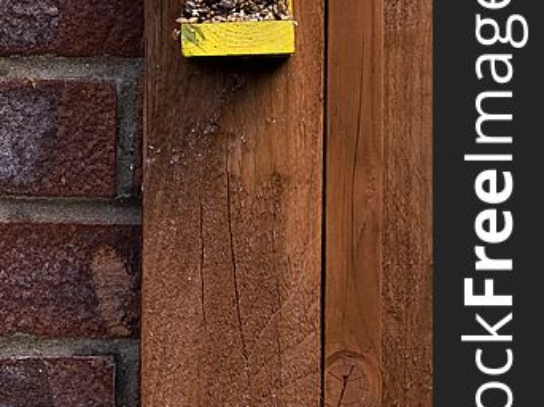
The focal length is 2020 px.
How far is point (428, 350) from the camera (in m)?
1.094
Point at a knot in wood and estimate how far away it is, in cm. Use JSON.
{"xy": [352, 388], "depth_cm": 105.6}
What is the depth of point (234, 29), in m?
1.002
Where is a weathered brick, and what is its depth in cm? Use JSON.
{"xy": [34, 279], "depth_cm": 109.3}
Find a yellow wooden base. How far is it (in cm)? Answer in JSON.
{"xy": [237, 38], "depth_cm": 100.3}
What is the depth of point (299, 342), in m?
1.052
